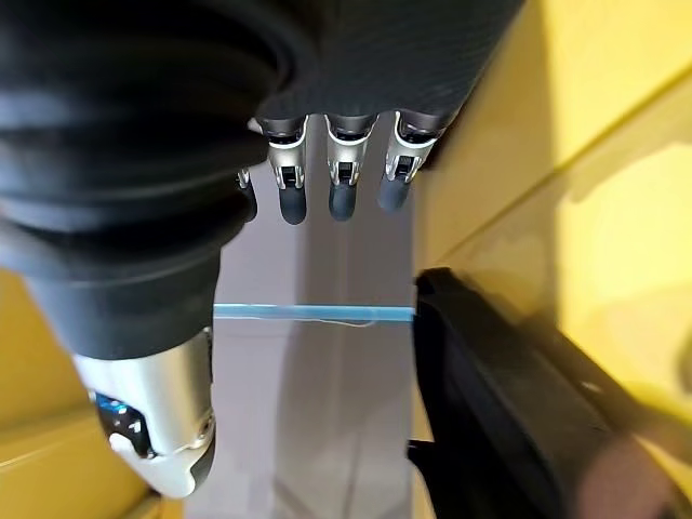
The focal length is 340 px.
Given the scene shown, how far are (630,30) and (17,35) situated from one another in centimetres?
17.3

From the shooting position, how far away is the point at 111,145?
48mm

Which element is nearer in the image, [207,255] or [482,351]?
[207,255]

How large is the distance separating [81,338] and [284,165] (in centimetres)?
11.3

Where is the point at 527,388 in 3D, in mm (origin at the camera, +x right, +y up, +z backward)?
(67, -38, -116)

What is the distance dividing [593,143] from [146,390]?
0.588ft

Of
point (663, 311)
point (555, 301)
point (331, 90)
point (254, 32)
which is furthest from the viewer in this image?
point (555, 301)

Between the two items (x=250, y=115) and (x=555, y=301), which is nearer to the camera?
(x=250, y=115)

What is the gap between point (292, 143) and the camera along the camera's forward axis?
14.4cm

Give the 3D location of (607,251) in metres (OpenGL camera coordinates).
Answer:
(0.105, 0.009, -0.129)

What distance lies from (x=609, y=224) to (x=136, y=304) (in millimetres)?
157

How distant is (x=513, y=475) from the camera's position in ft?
0.363

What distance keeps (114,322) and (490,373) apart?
118 millimetres

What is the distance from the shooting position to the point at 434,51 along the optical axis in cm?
6.7

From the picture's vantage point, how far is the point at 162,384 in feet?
0.269

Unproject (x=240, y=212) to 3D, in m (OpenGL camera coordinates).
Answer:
(-0.018, 0.013, -0.069)

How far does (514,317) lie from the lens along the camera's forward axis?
0.589ft

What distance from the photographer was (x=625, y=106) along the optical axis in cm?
12.2

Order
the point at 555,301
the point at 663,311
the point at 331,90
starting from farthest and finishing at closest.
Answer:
the point at 555,301
the point at 663,311
the point at 331,90

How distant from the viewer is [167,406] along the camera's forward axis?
8.6cm

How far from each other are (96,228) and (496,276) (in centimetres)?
19.1

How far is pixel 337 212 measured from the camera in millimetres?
183

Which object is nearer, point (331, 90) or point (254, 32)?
point (254, 32)
